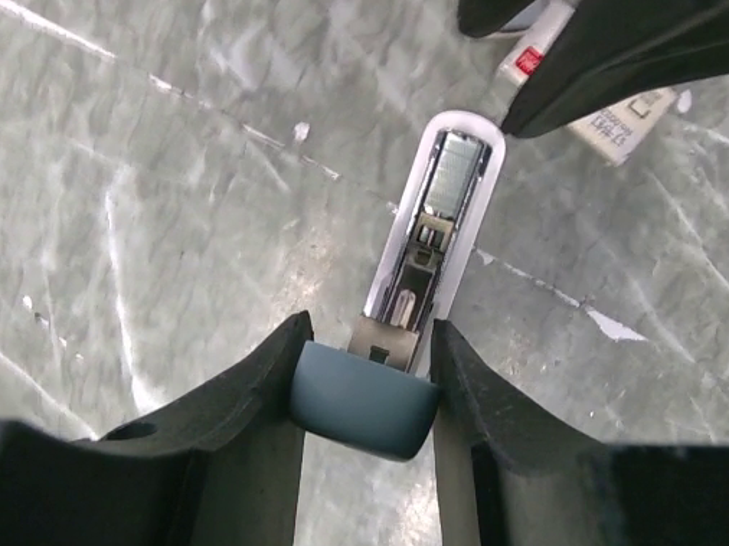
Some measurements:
The depth of the spot at pixel column 579, row 68 is 0.100 meters.
From the spot at pixel column 117, row 540 to the spot at pixel column 579, row 68 it is 0.099 meters.
Out of the spot at pixel column 151, row 334 and the spot at pixel column 117, row 540, the one further from the camera is the spot at pixel column 151, row 334.
The segment joining the spot at pixel column 94, row 519 and the spot at pixel column 350, row 234 has a length of 0.172 meters.
